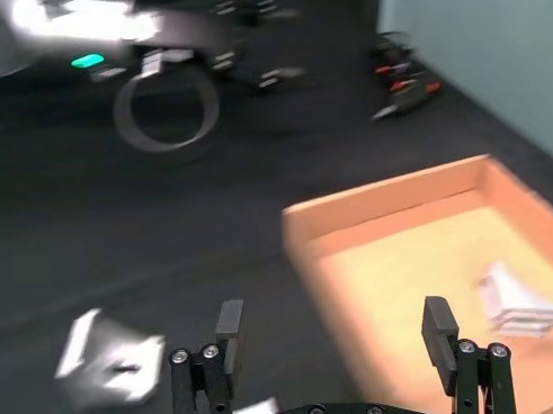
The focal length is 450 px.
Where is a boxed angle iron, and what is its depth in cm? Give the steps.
Location: (517, 298)
Edge pixels: (498, 331), (528, 286)
Size in the image = sqrt((528 - 498)^2 + (331 - 286)^2) = 54 px
Actual size ≈ 3.8 cm
Distance from the camera = focal length * actual size / size in the image = 450 * 3.8 / 54 = 31.7 cm
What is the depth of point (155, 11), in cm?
39.1
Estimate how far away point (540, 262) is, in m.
0.365
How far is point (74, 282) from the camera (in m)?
0.325
